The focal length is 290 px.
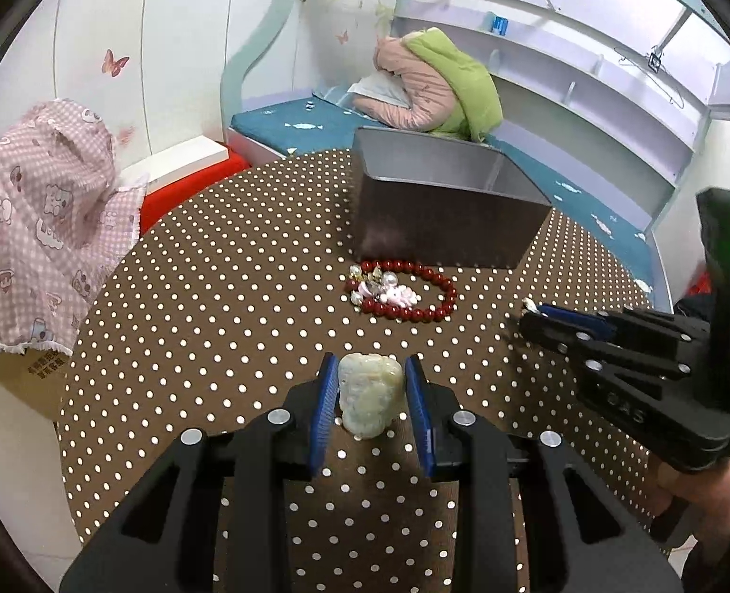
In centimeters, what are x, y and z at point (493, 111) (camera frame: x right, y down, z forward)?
(60.6, -87.2, 108.2)

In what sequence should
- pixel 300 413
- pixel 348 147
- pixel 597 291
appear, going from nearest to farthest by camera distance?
pixel 300 413 → pixel 597 291 → pixel 348 147

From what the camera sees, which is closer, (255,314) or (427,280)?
(255,314)

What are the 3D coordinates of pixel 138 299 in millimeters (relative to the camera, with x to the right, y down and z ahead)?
(-158, 3, 159)

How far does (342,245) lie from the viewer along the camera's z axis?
215mm

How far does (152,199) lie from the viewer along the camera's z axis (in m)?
0.80

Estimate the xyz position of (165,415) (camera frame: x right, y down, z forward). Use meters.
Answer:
(-0.105, 0.063, 0.118)

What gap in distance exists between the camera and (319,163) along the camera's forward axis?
0.30 metres

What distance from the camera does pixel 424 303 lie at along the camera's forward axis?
0.627 feet

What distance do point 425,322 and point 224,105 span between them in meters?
1.43

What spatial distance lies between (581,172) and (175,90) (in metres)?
2.04

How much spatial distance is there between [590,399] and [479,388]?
0.07m

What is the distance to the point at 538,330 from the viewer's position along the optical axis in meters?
0.15

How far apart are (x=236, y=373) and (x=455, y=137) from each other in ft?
4.62

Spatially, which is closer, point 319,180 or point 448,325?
point 448,325

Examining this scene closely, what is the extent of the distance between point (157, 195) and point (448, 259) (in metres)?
1.07

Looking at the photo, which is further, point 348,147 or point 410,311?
point 348,147

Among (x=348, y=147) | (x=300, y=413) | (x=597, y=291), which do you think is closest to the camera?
(x=300, y=413)

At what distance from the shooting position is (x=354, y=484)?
115 mm

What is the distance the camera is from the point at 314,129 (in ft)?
3.48

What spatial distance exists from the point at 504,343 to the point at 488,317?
0.073 feet

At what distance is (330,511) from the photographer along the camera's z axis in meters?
0.10

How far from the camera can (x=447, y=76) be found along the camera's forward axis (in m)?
0.97
